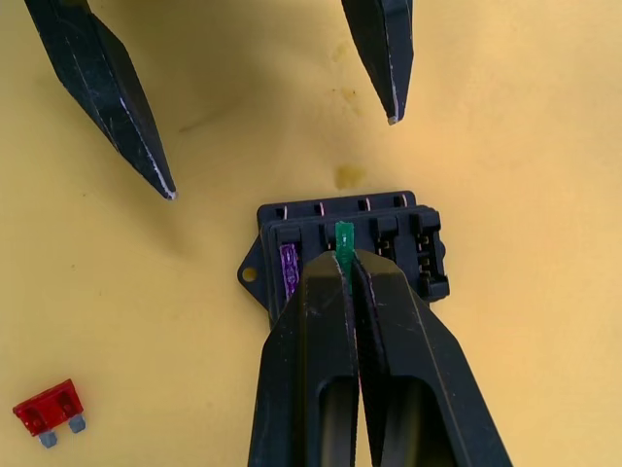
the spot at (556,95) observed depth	18 centimetres
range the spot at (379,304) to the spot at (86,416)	12 centimetres
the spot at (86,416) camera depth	13 centimetres
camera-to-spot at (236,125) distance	15 centimetres
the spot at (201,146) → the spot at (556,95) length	17 centimetres
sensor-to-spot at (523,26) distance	18 centimetres
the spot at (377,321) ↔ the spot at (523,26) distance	18 centimetres
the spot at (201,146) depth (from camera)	15 centimetres
